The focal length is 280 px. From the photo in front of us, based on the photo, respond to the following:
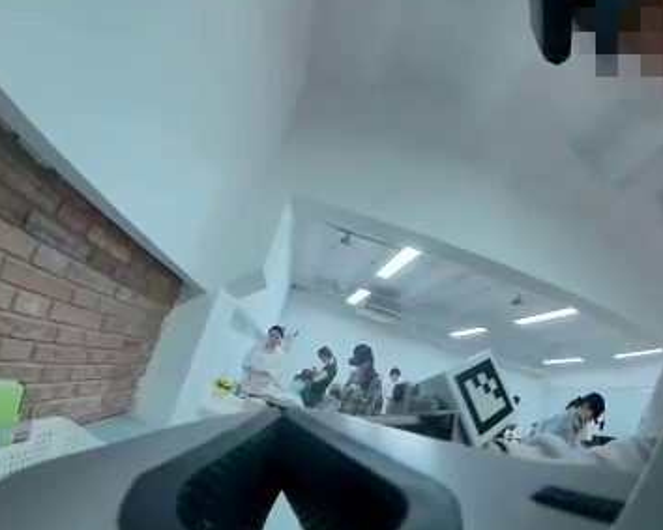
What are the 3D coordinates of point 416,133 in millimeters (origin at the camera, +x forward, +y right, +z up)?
(1936, 622, 924)

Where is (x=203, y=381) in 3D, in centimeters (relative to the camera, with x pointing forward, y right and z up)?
(136.7, -68.3, -63.9)

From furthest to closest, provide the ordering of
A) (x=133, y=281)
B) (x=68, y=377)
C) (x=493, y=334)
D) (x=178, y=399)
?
(x=493, y=334)
(x=178, y=399)
(x=133, y=281)
(x=68, y=377)

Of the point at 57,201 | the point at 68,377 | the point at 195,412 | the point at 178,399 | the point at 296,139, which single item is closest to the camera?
the point at 57,201

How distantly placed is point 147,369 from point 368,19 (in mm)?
2288

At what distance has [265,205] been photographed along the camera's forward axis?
147.4 cm

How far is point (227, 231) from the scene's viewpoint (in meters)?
1.295

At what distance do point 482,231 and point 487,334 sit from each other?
4921mm

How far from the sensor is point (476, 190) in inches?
73.99

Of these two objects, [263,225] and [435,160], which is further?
[435,160]

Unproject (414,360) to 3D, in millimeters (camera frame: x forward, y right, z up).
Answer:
(6036, 1854, -2059)

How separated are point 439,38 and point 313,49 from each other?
0.836 m

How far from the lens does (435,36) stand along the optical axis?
1.583m

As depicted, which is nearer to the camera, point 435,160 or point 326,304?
point 435,160

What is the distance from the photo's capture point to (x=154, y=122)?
54.4cm

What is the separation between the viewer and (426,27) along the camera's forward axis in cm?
153.4

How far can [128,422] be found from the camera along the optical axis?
0.902m

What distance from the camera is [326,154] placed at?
1.756 meters

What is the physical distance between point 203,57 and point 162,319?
3.506ft

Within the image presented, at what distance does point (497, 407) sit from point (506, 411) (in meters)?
0.011

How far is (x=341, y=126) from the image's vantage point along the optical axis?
1849mm

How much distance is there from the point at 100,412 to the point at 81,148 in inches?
38.55
